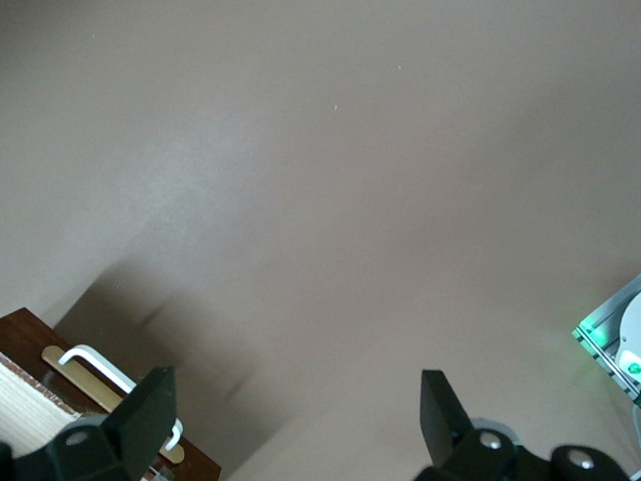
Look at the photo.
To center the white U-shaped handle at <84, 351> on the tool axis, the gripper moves 281 millimetres left and 127 millimetres down.
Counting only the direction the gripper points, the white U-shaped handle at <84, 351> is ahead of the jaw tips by 327 millimetres.
